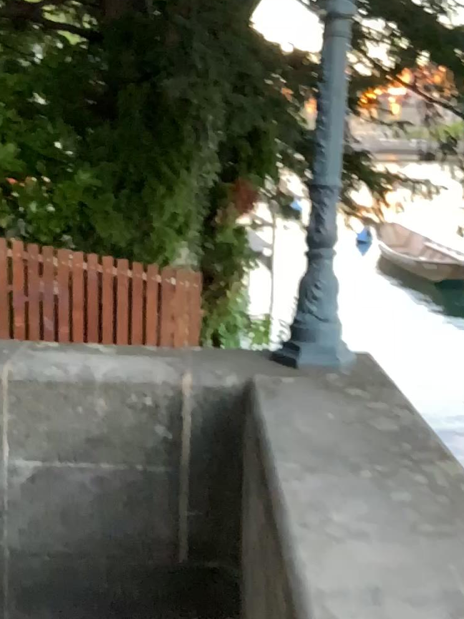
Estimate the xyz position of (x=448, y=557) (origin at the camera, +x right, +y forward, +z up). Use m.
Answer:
(0.37, 1.71, -0.42)

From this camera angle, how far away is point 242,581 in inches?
103

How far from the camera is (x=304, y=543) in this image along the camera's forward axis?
1.77 meters

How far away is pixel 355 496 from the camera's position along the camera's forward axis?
2007 millimetres

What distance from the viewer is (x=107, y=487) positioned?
301 cm

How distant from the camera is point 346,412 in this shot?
2.60 m

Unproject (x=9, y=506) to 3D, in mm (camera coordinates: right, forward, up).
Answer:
(-686, 3014, -607)

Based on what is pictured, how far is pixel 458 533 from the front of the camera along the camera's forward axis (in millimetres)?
1820

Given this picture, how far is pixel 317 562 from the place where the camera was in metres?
1.68

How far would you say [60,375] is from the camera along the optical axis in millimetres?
2986

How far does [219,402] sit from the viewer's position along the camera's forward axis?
9.63ft
